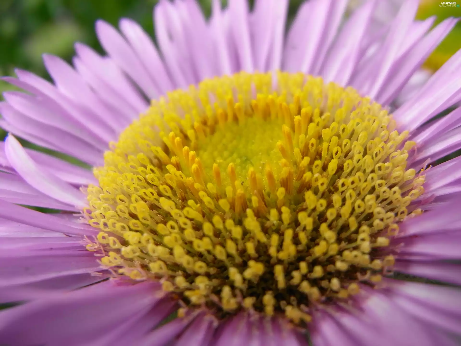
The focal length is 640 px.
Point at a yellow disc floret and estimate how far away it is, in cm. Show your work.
Location: (254, 194)
Edge pixels: (84, 211), (422, 181)
Size in the image = √((422 − 84)² + (211 − 181)²) = 339 px
Actual size ≈ 1.8 cm
Distance from the camera = focal length × actual size / size in the image = 640 × 1.8 / 339 = 3.4 cm
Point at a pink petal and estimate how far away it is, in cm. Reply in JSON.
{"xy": [41, 176], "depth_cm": 3.6}
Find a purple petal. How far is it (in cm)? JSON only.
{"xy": [47, 114], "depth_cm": 4.1}
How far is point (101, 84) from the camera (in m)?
0.044
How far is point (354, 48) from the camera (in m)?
0.042
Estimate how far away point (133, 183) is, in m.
0.036
